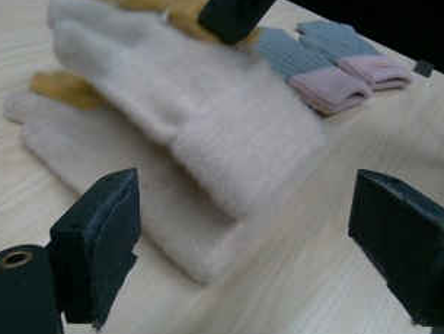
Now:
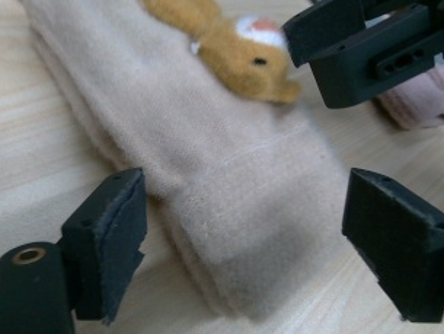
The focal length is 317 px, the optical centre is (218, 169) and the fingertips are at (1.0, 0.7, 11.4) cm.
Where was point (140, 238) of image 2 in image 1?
[133, 240]
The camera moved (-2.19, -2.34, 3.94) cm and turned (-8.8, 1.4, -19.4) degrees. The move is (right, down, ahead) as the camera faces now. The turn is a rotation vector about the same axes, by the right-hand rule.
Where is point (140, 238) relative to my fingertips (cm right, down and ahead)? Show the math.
Same point in image 1: (133, 240)
Lens distortion: small
With the camera's turn undone = (133, 240) rotated by (8.8, -1.4, 19.4) degrees = (116, 158)
Disparity in y = 158 - 238 = -80 px
Pixels from centre = 158 - 169 = -11 px
Depth = (focal length × move down - pixels from centre × move ahead) / disparity = (317 × (-2.34) - (-11) × 3.94) / (-80) = (-741.78 - (-43.34)) / (-80) = -698.44 / (-80) = 8.7 cm
Right of the camera = (x - centre x) × depth / focal length = (140 - 218) × 8.7 / 317 = -2.1 cm
Down from the camera = (y - centre y) × depth / focal length = (238 - 169) × 8.7 / 317 = 1.9 cm
Offset = (right, down, depth) - fingertips = (-2.1, 1.9, 8.7) - (1.0, 0.7, 11.4) = (-3.1, 1.2, -2.7) cm
Between the fingers? maybe
